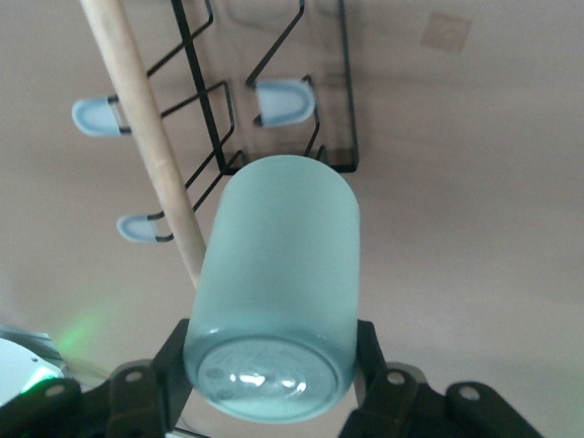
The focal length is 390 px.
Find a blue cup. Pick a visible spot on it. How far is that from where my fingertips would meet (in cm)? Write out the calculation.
Where the fingertips would meet: pixel (278, 339), depth ~ 16.4 cm
Blue cup: pixel (269, 351), depth ~ 12.3 cm
Ahead = object depth - fingertip depth = 12.3 - 16.4 = -4.1 cm
Right of the fingertips ~ 0.0 cm
Down from the fingertips ~ -1.1 cm
Distance = sqrt(ahead**2 + right**2 + down**2) = sqrt((-4.1)**2 + 0.0**2 + (-1.1)**2) = 4.2 cm
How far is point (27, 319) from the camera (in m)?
0.65
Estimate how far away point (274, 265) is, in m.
0.14
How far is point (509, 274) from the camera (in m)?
0.38
